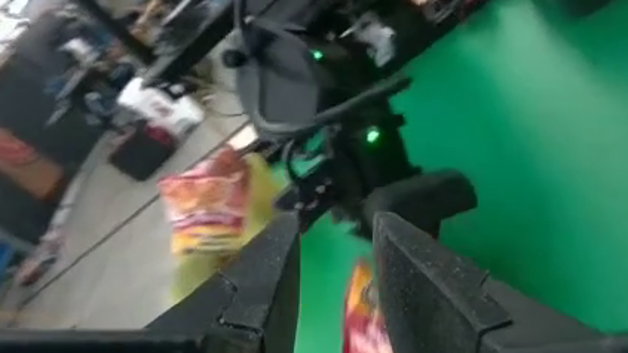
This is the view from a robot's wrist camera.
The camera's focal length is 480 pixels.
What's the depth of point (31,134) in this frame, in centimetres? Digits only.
482.8
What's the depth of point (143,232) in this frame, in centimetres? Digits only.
356.8
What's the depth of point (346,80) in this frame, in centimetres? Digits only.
32.7
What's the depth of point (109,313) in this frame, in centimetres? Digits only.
313.4
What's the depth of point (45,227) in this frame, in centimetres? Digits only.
500.8
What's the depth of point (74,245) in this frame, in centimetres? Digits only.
470.9
